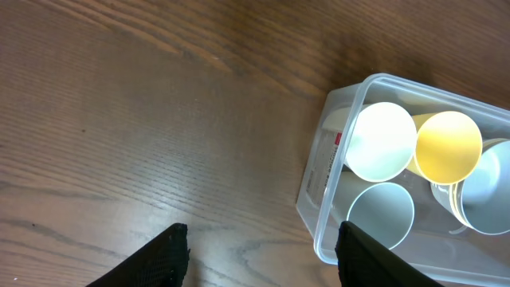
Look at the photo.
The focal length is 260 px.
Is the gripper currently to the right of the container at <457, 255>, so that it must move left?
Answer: no
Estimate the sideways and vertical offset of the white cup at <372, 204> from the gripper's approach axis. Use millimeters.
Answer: right 132 millimeters, down 119 millimeters
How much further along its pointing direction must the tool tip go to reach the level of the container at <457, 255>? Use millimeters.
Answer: around 183 millimeters
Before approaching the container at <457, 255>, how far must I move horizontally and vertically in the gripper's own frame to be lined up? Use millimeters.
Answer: right 281 millimeters, down 225 millimeters
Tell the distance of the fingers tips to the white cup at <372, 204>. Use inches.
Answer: around 9.5 inches
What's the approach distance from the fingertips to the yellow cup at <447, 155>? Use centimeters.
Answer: around 17.1 centimeters
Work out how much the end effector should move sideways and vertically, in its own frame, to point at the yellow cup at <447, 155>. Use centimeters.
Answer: right 20.5 centimeters, down 6.0 centimeters
